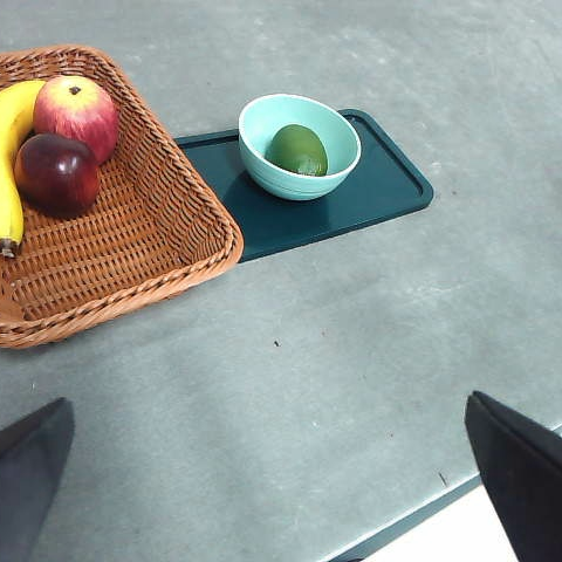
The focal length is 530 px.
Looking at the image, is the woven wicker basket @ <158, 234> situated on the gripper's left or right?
Easy: left.
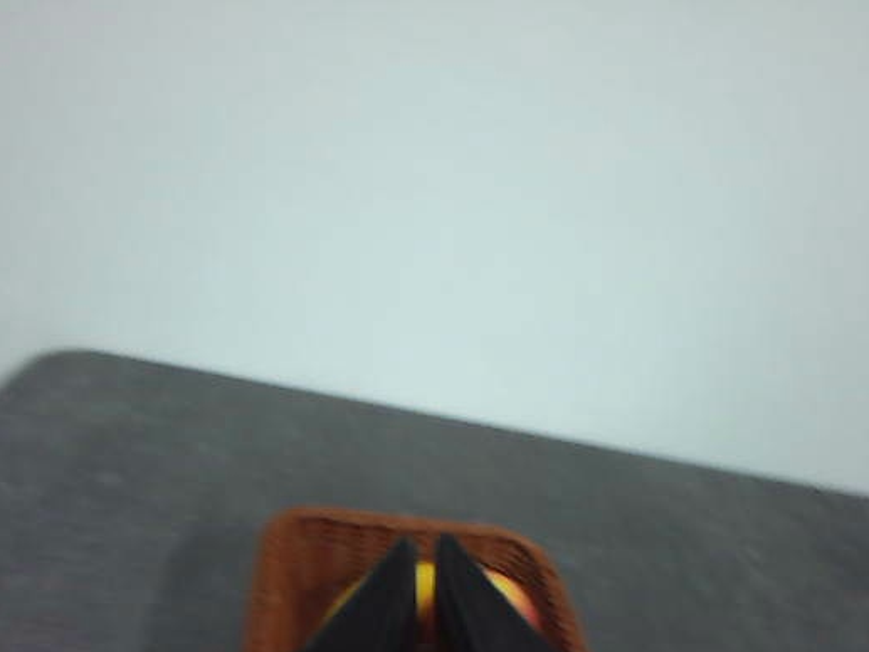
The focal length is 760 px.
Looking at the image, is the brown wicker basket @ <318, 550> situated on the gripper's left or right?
Easy: left.
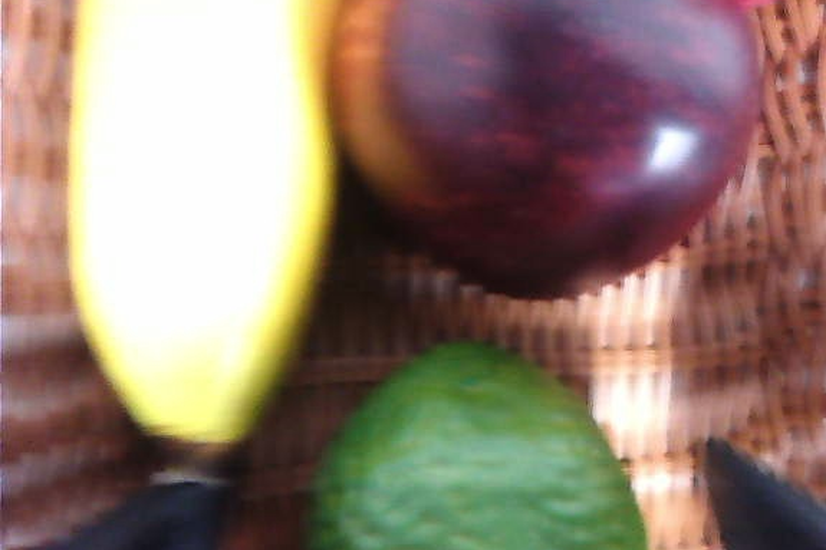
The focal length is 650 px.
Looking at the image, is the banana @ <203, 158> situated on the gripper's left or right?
Easy: left.
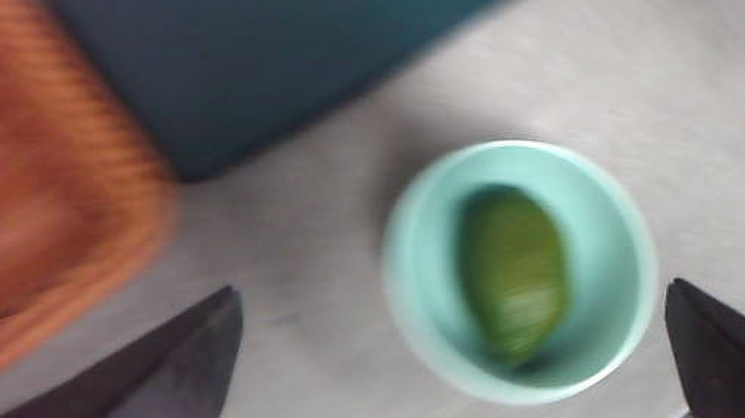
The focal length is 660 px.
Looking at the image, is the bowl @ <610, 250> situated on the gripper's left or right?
Easy: right.
